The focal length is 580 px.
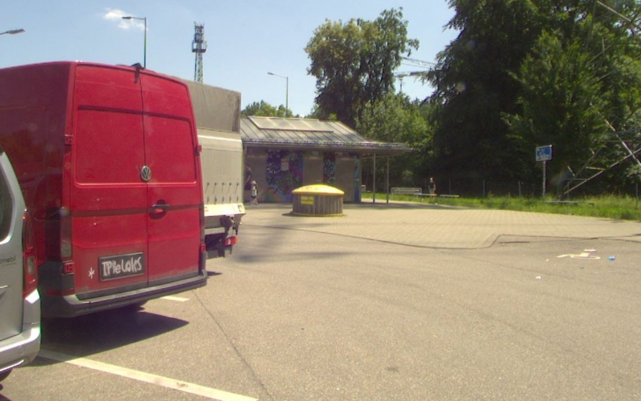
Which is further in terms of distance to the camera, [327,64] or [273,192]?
[327,64]

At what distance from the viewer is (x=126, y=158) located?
16.9 feet

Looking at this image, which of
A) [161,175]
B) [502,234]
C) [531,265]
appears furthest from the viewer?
[502,234]

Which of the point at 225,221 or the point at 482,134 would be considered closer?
the point at 225,221

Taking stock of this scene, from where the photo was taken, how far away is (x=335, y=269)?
33.3 feet

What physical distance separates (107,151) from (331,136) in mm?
25775

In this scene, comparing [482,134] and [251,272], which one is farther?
[482,134]

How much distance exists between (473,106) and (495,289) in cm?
4477

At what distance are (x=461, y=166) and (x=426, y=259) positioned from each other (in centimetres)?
4592

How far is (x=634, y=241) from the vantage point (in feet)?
50.0

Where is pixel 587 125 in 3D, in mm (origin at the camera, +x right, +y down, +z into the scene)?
(14363, -3986, 33798)

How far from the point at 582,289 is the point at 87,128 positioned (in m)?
6.89

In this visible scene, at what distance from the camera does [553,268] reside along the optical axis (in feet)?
34.6

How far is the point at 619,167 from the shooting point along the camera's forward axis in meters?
51.4

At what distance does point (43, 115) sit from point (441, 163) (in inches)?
2226

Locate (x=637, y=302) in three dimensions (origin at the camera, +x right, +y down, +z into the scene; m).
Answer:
(3.83, 1.19, 7.76)

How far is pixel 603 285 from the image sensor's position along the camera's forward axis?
352 inches

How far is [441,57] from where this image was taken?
5794cm

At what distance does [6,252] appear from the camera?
3.59 meters

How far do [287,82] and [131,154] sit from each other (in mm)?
58851

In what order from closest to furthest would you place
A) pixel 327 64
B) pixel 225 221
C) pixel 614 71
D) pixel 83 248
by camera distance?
pixel 83 248 < pixel 225 221 < pixel 614 71 < pixel 327 64

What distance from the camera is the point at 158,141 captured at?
5523mm

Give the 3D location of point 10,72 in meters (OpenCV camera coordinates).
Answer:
(-2.87, -1.14, 5.05)
